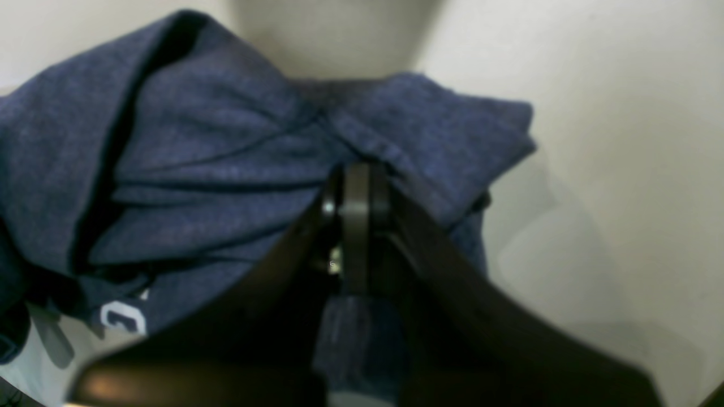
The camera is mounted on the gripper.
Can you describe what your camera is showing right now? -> A dark gripper is over a crumpled dark blue piece of fabric lying on a pale, smooth surface.
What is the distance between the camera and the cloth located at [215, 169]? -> ~4.6 inches
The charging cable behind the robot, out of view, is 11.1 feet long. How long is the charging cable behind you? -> The charging cable is 11.1 feet long.
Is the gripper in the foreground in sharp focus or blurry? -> Mostly blurry
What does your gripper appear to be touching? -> Dark blue fabric
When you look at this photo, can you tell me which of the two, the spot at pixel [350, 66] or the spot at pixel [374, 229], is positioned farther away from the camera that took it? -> the spot at pixel [350, 66]
